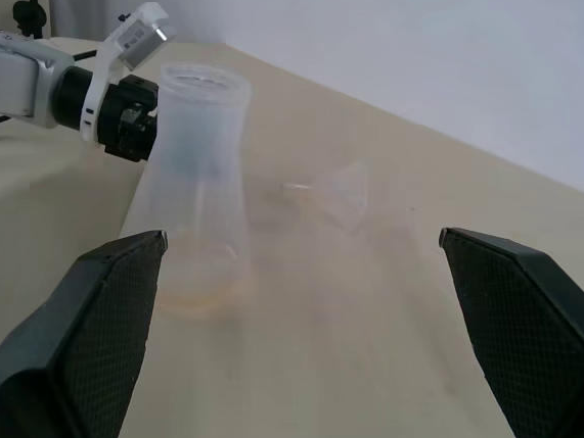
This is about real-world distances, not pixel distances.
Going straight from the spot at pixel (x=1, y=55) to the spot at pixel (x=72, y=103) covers 5.1 centimeters.
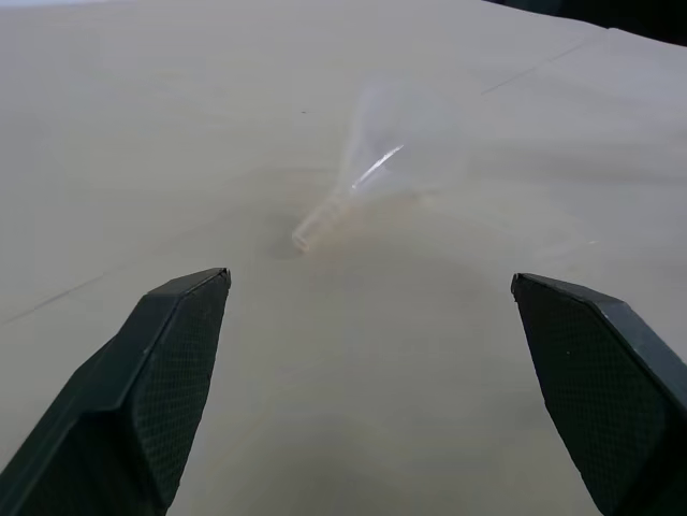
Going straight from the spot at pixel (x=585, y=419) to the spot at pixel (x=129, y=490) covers 7.5 centimeters.
